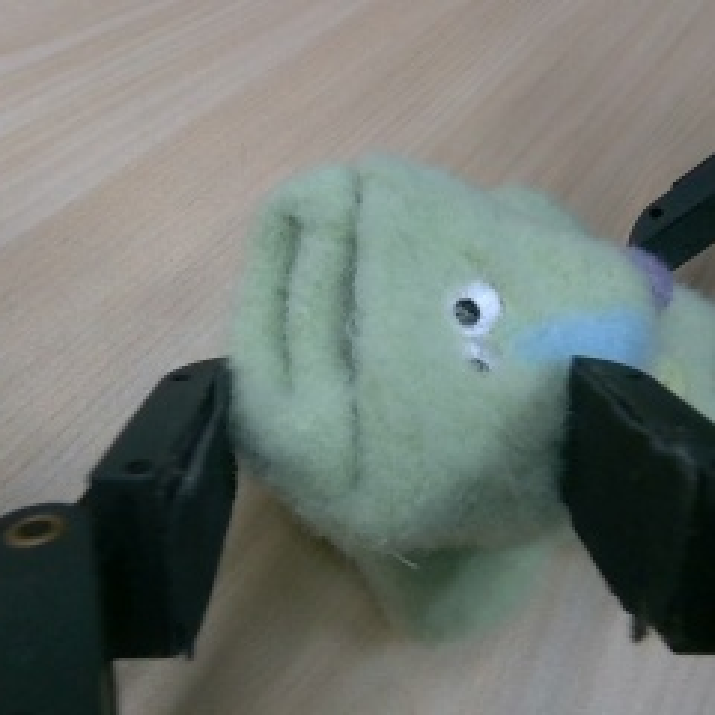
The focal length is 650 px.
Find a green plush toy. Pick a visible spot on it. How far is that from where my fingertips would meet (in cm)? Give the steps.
Where the fingertips would meet: pixel (406, 400), depth: about 11.4 cm
Green plush toy: pixel (433, 290), depth: about 9.5 cm
Ahead = object depth - fingertip depth = 9.5 - 11.4 = -1.9 cm
Right of the fingertips: about 0.2 cm
Down from the fingertips: about -1.7 cm
Distance = sqrt(ahead^2 + right^2 + down^2) = sqrt((-1.9)^2 + 0.2^2 + (-1.7)^2) = 2.6 cm
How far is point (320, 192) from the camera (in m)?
0.101
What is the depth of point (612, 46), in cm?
24.9
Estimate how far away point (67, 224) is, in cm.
15.5
